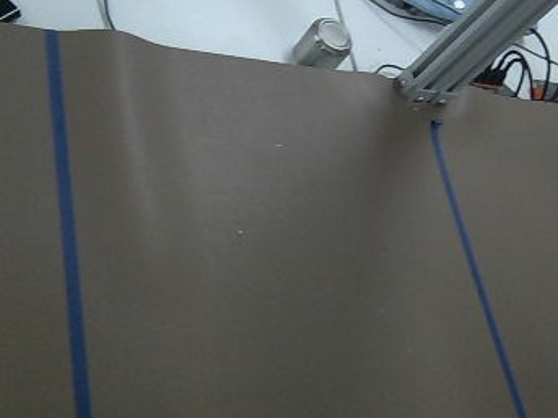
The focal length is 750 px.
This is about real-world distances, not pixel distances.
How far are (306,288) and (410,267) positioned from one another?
0.452 ft

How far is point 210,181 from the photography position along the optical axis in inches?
27.15

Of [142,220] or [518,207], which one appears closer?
[142,220]

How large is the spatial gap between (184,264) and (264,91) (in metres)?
0.225

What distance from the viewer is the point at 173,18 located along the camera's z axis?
86.6 centimetres

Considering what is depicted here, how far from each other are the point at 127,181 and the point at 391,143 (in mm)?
322

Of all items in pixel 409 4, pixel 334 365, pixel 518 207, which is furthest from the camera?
pixel 409 4

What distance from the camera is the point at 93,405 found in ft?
1.801

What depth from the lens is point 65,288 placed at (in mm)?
578

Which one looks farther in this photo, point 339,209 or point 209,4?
point 209,4

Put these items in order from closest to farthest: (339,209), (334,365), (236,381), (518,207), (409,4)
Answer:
(236,381) < (334,365) < (339,209) < (518,207) < (409,4)

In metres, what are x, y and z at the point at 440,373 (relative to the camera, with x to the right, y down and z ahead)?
(0.157, 0.160, 0.726)

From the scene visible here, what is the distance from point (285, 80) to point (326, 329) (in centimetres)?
27.4

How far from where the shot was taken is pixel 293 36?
93.8 centimetres

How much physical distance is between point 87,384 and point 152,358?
0.052m

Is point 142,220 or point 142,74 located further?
point 142,74

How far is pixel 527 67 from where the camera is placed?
1079mm

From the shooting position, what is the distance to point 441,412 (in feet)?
2.311

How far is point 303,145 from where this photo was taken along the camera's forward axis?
0.770 meters

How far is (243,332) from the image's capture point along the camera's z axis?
2.084 ft

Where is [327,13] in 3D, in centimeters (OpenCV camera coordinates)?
(6.5, -25.9, 99.6)

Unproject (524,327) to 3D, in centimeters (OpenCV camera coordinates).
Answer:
(26.8, 13.1, 80.6)

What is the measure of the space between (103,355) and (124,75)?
0.849 feet
